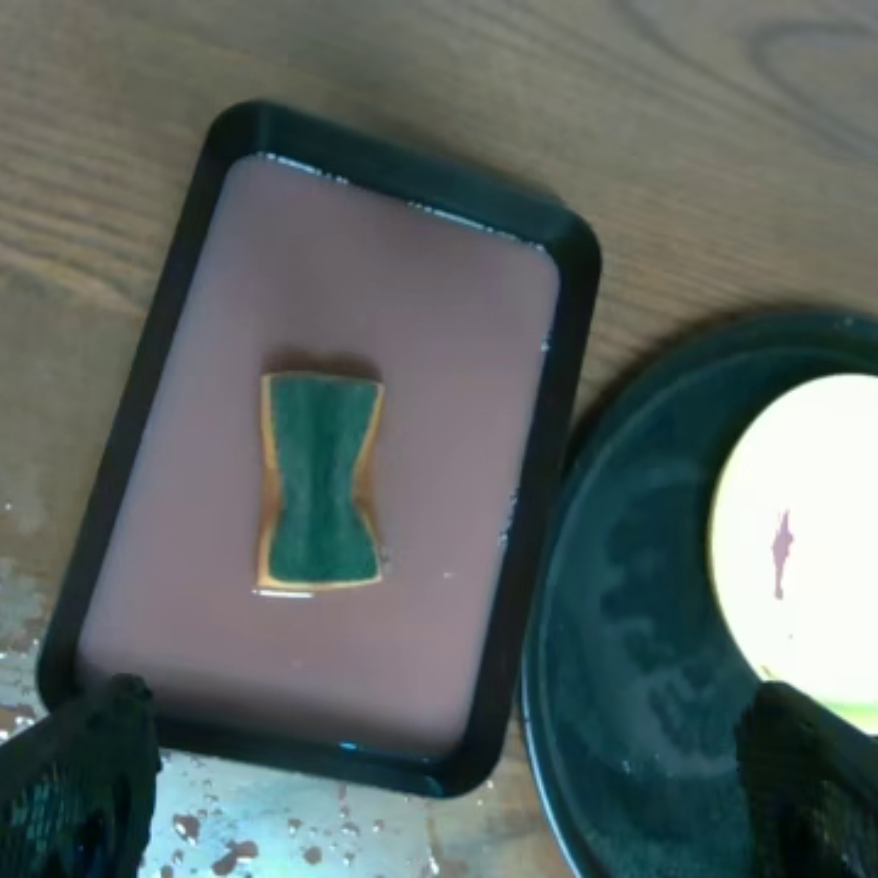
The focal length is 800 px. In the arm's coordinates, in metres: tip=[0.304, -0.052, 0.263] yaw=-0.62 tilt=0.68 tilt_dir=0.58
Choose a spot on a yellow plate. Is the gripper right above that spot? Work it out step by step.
Yellow plate: pixel (859, 513)
Going straight down, the gripper lands at: (274, 612)
Gap right in the picture ≈ 0.316 m
Gap up in the picture ≈ 0.055 m
Picture right, in the arm's axes = (cos(yaw), sin(yaw)) = (cos(-0.62), sin(-0.62)) = (0.814, -0.581)
Picture up, in the arm's axes = (-sin(yaw), cos(yaw)) = (0.581, 0.814)
Move = gap right · picture right + gap up · picture up = 0.316 · (0.814, -0.581) + 0.055 · (0.581, 0.814) = (0.289, -0.139) m
Goal = tip + move = (0.304, -0.052) + (0.289, -0.139) = (0.593, -0.191) m
Distance to move = √(0.289² + (-0.139)²) = 0.321 m
Lined up (within 0.02 m)? 0.321 ≥ 0.02, so no
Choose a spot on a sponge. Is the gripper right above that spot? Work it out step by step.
Sponge: pixel (315, 406)
Going straight down, the gripper lands at: (274, 612)
Gap right in the picture ≈ 0.012 m
Gap up in the picture ≈ 0.091 m
Picture right, in the arm's axes = (cos(yaw), sin(yaw)) = (cos(-0.62), sin(-0.62)) = (0.814, -0.581)
Picture up, in the arm's axes = (-sin(yaw), cos(yaw)) = (0.581, 0.814)
Move = gap right · picture right + gap up · picture up = 0.012 · (0.814, -0.581) + 0.091 · (0.581, 0.814) = (0.063, 0.067) m
Goal = tip + move = (0.304, -0.052) + (0.063, 0.067) = (0.367, 0.015) m
Distance to move = √(0.063² + 0.067²) = 0.092 m
Lined up (within 0.02 m)? 0.092 ≥ 0.02, so no
